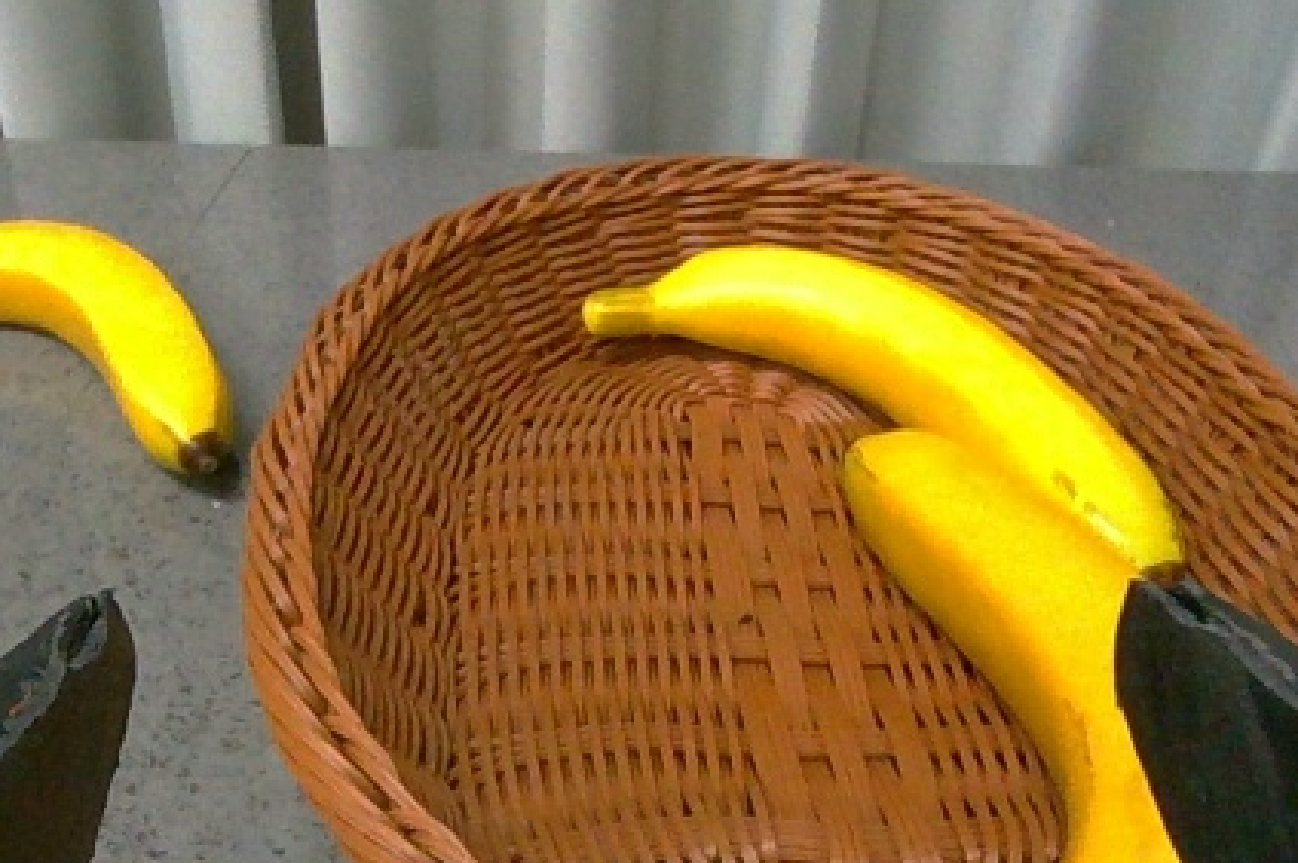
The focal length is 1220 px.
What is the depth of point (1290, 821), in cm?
8.1
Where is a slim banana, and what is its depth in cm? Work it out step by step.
Pixel: (849, 322)
Opposite edges: (670, 270), (1154, 478)
Size in the image = √((1154 − 670)² + (478 − 270)²) = 527 px
Actual size ≈ 15.8 cm
Distance = focal length × actual size / size in the image = 1220 × 15.8 / 527 = 36.6 cm
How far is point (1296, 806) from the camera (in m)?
0.080
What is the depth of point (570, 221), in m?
0.411
